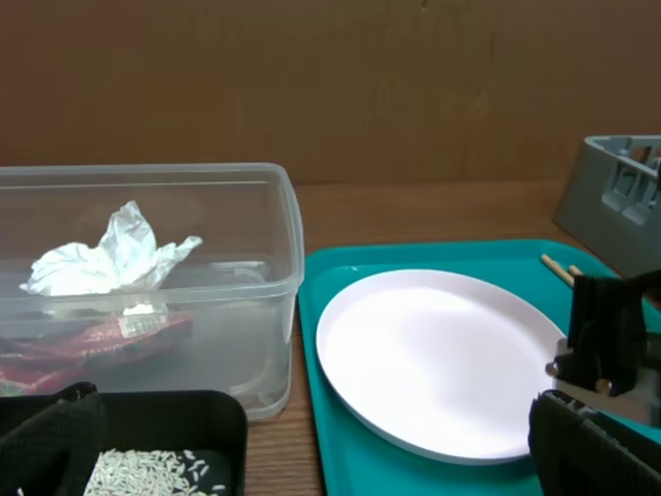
Q1. Is the white tissue @ (77, 269) less than 8 in away from the gripper tips or not? Return a boolean.
A1. False

Q2. need to line up on the teal tray @ (371, 467), how much each way
A2. Right 1.2 in / down 6.3 in.

Q3. How far away along the pointing direction is the teal tray @ (371, 467) from the gripper fingertips?
A3. About 4.3 in.

Q4. Along the approach direction, how far is the black tray @ (194, 420) past the fingertips?
A4. About 4.5 in.

Q5. In the gripper's camera frame: up or down to point at the black tray @ (194, 420)?
A5. Down.

